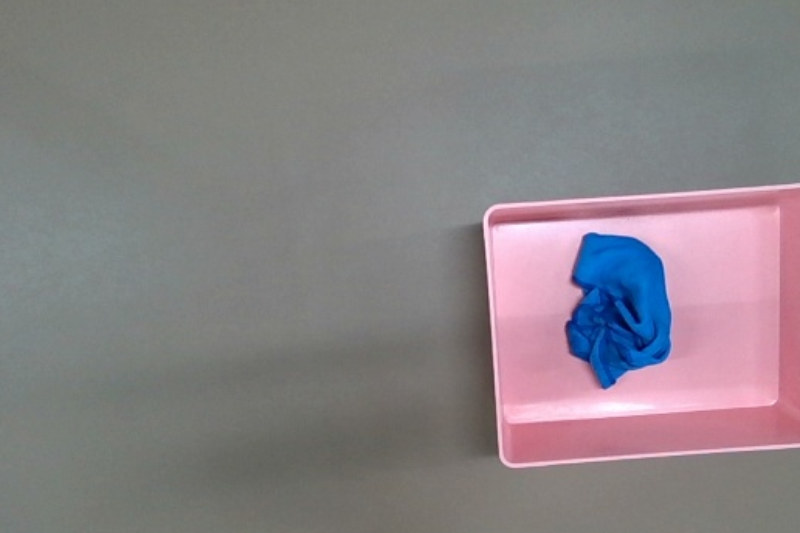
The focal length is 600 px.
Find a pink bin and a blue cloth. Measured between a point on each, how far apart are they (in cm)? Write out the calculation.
Pink bin: at (752, 375), depth ≈ 63.8 cm
Blue cloth: at (620, 321), depth ≈ 59.8 cm
Offset across the image ≈ 16.2 cm
Depth offset = 63.8 − 59.8 = 4.0 cm
Total distance = √(offset across the image² + depth offset²) = √(16.2² + 4.0²) = 16.7 cm
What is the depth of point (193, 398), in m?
0.650
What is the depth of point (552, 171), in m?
0.604
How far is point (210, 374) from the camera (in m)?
0.645
